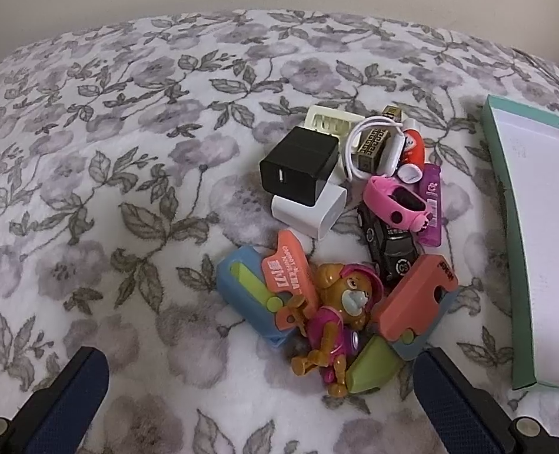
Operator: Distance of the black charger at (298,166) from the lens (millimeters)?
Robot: 236 millimeters
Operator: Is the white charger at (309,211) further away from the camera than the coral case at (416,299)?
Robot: yes
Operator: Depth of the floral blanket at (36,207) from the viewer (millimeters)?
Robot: 307 millimeters
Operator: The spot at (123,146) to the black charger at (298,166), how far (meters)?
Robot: 0.208 meters
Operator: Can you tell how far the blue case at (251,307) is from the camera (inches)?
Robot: 8.8 inches
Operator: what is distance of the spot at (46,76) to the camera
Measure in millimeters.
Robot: 477 millimeters
